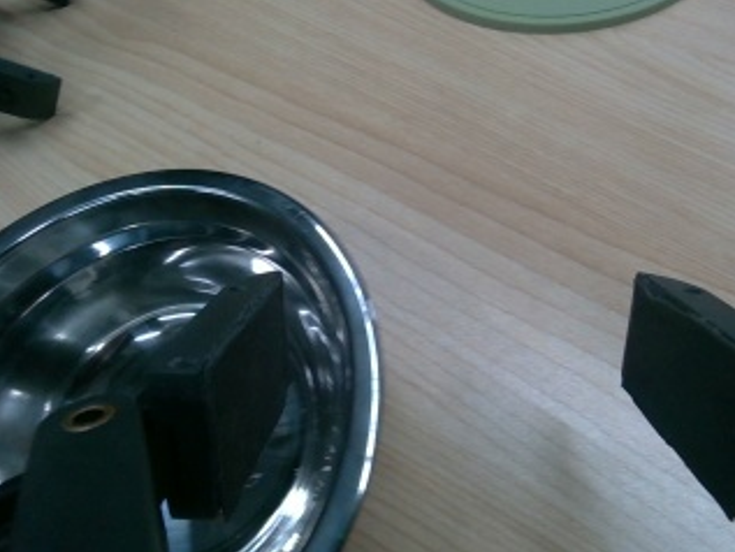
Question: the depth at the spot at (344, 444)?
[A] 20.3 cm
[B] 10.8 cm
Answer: B

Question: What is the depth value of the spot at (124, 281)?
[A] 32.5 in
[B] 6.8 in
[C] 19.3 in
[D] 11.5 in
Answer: B

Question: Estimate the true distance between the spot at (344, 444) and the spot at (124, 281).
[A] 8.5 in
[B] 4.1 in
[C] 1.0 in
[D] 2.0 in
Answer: B

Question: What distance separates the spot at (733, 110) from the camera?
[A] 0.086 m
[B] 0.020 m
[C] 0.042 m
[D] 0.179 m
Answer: D

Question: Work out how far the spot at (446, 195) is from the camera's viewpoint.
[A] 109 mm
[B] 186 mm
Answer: B

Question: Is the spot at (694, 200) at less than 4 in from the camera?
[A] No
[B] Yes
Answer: A

